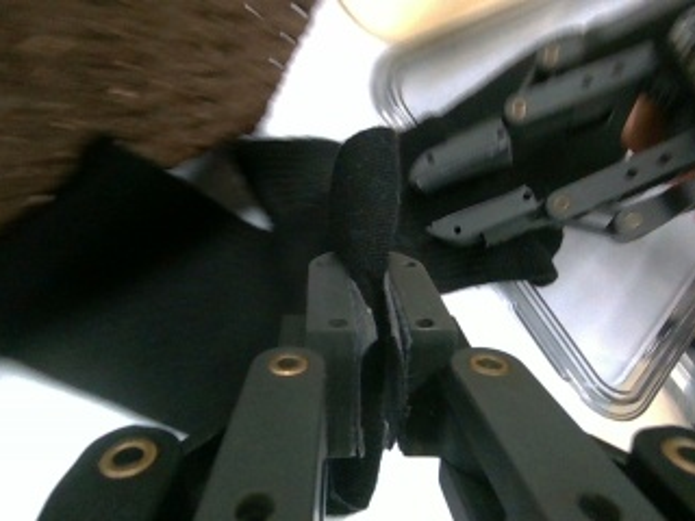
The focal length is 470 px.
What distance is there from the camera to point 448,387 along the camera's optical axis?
6.9 cm

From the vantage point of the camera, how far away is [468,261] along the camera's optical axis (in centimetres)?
19.5

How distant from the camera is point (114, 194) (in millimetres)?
136

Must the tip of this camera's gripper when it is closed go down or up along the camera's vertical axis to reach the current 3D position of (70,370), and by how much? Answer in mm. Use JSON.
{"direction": "down", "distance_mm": 25}

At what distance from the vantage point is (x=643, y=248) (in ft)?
0.877

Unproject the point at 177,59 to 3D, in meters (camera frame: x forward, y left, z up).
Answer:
(0.113, 0.042, 0.050)

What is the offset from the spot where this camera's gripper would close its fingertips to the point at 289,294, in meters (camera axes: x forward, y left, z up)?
(0.055, 0.023, -0.005)

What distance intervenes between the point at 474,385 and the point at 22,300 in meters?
0.126

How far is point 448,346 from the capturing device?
74 mm

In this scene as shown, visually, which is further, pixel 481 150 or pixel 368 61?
pixel 368 61

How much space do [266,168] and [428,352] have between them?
4.63 inches

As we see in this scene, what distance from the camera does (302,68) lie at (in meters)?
0.204

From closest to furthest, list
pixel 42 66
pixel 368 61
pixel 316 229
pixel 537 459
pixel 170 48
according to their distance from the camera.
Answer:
pixel 537 459
pixel 42 66
pixel 170 48
pixel 316 229
pixel 368 61

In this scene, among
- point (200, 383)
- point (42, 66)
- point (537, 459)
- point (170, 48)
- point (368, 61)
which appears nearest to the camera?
point (537, 459)

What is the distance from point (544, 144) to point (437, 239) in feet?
0.180

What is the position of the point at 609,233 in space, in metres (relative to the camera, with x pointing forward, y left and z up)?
(0.168, -0.090, 0.009)

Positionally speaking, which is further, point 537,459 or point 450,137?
point 450,137

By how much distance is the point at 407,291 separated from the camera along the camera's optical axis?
3.41 inches

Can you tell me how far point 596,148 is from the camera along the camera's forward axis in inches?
7.33

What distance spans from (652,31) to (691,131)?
37 mm

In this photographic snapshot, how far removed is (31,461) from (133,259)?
0.062 m

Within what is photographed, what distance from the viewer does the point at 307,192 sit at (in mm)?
174

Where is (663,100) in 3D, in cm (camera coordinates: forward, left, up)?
(17.0, -11.0, 5.6)

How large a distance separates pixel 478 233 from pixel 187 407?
122 millimetres

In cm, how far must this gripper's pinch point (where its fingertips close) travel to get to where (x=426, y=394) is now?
4.1

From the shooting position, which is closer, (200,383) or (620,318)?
(200,383)

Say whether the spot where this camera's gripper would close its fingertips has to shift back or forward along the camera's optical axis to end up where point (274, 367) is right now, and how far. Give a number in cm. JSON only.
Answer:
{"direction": "back", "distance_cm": 4.7}
